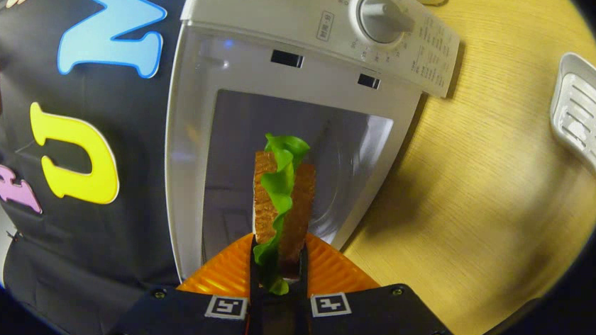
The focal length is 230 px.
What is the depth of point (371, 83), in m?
0.170
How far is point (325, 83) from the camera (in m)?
0.160
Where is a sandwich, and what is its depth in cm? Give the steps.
Pixel: (289, 226)
Opposite edges: (253, 213), (311, 214)
Apparent size = √((311 − 253)² + (214 − 213)²) = 58 px
Actual size ≈ 3.2 cm
Distance from the camera = focal length × actual size ÷ apparent size = 230 × 3.2 ÷ 58 = 12.7 cm
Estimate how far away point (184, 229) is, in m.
0.182
